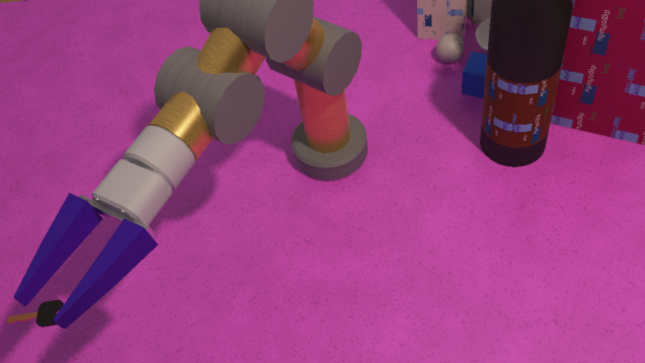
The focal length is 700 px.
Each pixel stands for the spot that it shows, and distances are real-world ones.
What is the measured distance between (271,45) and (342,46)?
0.137 metres

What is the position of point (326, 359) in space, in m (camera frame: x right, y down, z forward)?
(0.005, 0.202, 0.796)

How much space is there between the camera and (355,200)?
928mm

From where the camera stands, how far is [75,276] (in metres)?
0.909

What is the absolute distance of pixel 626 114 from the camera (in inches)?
35.36

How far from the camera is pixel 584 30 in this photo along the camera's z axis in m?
0.829

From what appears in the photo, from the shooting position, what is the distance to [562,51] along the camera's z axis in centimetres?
79.2

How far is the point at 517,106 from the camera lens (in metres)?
0.841

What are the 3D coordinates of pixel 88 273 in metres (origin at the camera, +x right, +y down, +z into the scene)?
(-0.211, 0.083, 0.638)

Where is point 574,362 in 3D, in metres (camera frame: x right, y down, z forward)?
(0.275, 0.197, 0.758)

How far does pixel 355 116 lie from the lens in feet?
3.351

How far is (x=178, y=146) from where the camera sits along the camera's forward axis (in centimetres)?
69.3

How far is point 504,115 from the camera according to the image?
33.88 inches
